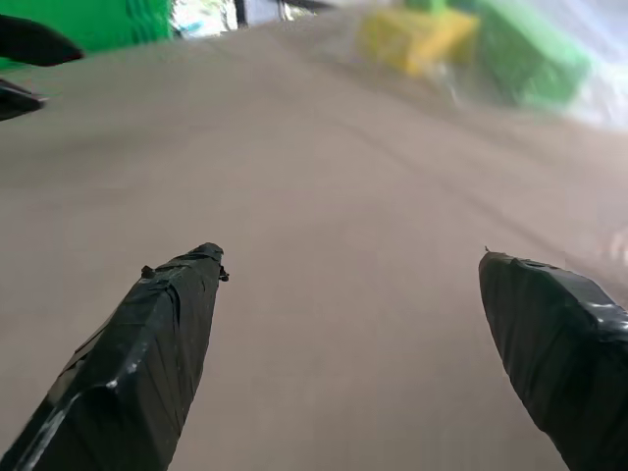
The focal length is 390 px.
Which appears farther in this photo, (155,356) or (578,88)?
(578,88)

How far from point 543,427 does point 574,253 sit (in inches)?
7.01

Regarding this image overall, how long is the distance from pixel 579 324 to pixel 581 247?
0.623 feet

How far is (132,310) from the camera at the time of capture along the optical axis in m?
0.066

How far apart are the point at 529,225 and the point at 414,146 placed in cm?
11.2

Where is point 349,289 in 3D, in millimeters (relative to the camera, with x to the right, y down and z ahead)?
(19, 26, 188)

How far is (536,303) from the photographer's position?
7.5 centimetres

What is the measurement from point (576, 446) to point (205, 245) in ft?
0.284

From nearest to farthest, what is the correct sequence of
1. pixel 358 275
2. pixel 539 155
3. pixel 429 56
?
pixel 358 275 < pixel 539 155 < pixel 429 56

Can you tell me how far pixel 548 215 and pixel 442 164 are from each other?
0.081m

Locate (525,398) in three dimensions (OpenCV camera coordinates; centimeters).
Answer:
(4.4, 3.3, 7.8)

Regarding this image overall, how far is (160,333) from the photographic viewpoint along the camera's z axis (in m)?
0.064

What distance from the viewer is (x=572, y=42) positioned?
322mm

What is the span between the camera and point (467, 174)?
0.280 meters

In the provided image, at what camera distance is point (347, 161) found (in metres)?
0.294

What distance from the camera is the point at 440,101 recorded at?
0.375 metres

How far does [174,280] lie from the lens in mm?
74

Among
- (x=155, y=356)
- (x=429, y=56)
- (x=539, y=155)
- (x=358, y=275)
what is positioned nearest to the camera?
(x=155, y=356)

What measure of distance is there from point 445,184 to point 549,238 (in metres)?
0.074

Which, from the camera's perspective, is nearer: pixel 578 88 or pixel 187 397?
pixel 187 397

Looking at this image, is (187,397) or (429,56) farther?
(429,56)

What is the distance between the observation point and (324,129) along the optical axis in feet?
1.104

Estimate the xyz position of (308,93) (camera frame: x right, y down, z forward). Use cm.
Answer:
(-0.2, -14.5, 39.4)
